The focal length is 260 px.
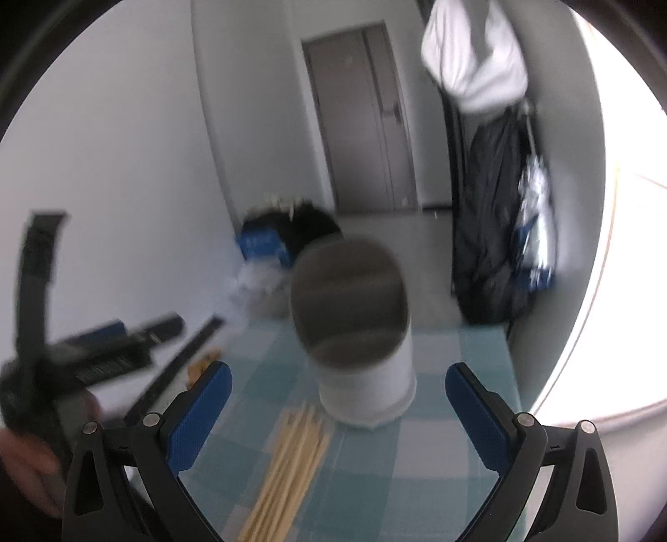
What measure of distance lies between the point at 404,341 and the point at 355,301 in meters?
0.064

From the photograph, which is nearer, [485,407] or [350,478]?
[485,407]

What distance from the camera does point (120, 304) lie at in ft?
2.394

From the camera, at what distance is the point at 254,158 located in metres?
1.483

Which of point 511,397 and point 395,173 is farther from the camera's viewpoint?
point 395,173

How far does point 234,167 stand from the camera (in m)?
1.322

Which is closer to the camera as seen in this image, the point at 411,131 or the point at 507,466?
the point at 507,466

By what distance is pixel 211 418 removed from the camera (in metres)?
0.079

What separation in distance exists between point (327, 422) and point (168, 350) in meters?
1.015

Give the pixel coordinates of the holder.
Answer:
[359, 334]

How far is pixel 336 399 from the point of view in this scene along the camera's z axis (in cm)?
23.4

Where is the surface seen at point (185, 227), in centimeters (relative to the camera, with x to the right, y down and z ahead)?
(-73.1, -29.1, 103.0)

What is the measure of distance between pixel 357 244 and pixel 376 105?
238.0 centimetres

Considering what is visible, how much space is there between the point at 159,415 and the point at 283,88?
2429mm

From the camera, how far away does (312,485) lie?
20.3 centimetres

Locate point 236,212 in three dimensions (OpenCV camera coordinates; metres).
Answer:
(-0.610, -0.455, 1.385)

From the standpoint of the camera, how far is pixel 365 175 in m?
2.372

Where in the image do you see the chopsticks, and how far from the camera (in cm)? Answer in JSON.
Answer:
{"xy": [292, 467], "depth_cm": 21.8}

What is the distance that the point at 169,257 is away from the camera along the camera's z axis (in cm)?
96.0
